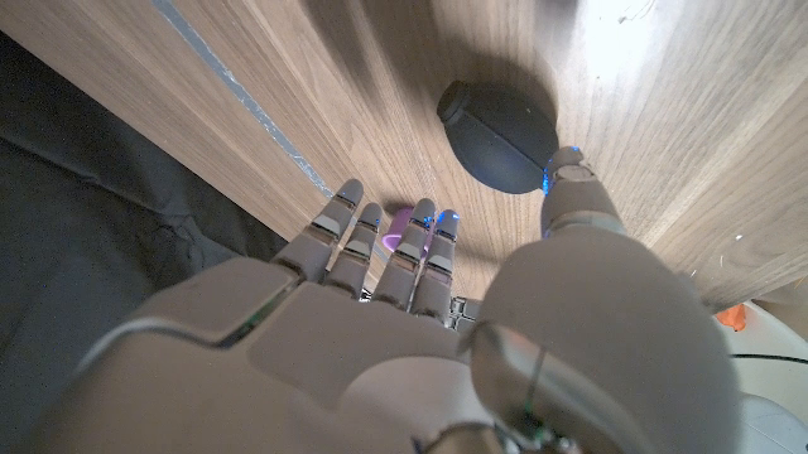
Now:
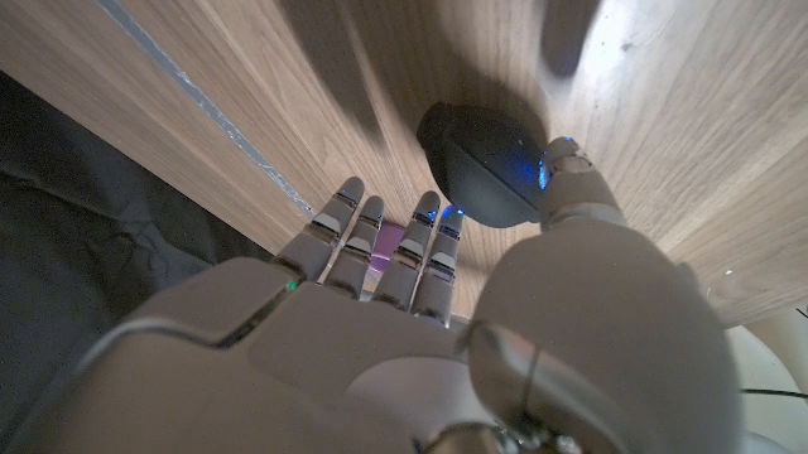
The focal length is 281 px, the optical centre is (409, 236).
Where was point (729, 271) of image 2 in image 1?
[738, 236]
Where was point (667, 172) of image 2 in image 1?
[668, 136]
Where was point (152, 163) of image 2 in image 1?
[191, 160]
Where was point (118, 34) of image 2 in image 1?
[176, 41]
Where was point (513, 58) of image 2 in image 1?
[521, 37]
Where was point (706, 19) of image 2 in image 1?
out of view
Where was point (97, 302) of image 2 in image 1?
[146, 287]
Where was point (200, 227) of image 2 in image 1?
[231, 221]
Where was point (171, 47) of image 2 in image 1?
[221, 49]
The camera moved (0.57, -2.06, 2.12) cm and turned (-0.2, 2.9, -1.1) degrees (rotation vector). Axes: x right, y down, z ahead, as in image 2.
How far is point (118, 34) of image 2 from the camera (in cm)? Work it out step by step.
In image 1: (176, 41)
Lens distortion: small, but non-square pixels can throw off triangulation
Estimated depth ≈ 19.3 cm
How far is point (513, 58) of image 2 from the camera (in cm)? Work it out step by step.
In image 1: (521, 37)
Lens distortion: small, but non-square pixels can throw off triangulation
Estimated depth ≈ 12.9 cm
